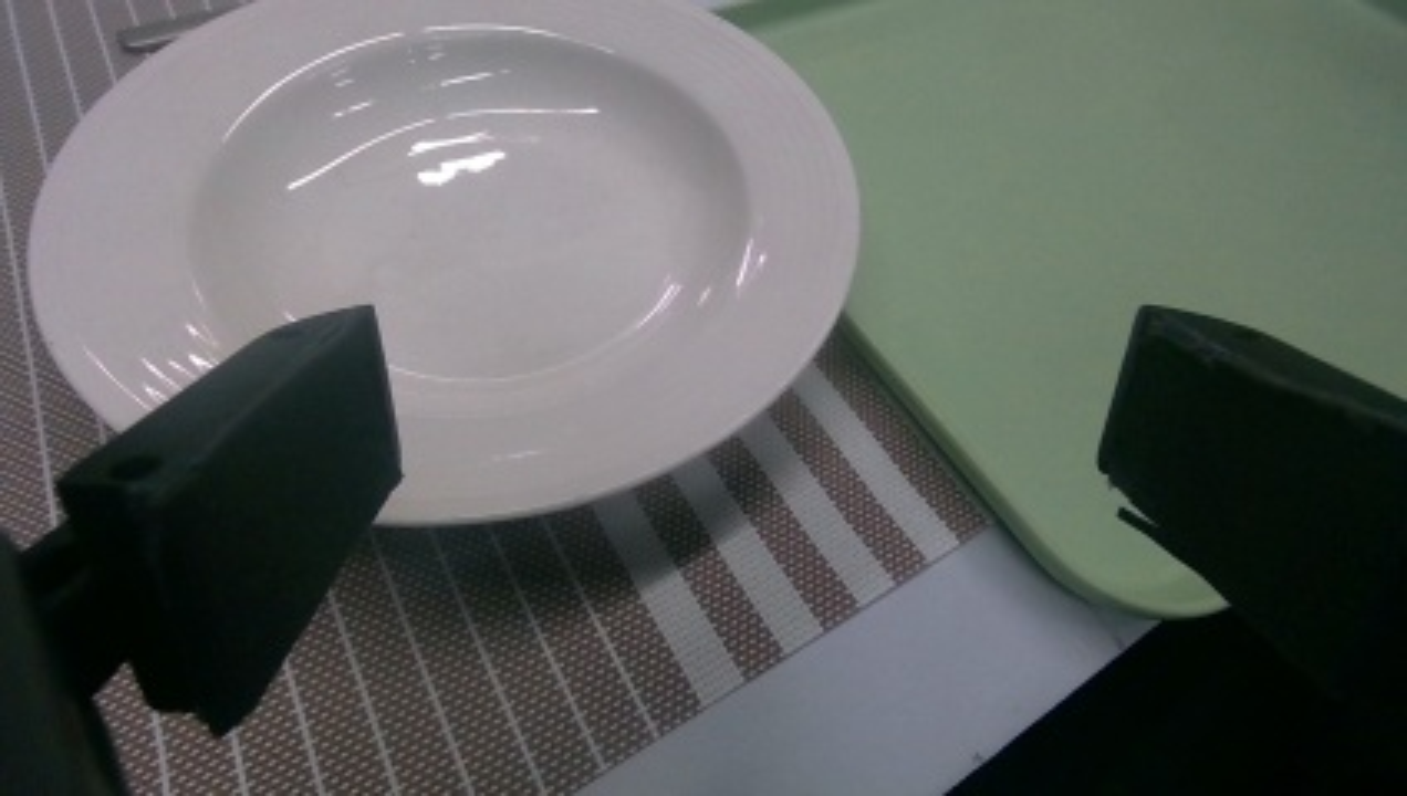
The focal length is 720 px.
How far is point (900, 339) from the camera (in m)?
0.22
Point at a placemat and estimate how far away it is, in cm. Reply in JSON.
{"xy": [516, 645], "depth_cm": 16.4}
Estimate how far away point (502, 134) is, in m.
0.24
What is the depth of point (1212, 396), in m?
0.07
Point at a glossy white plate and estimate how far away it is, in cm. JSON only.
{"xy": [545, 174], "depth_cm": 23.5}
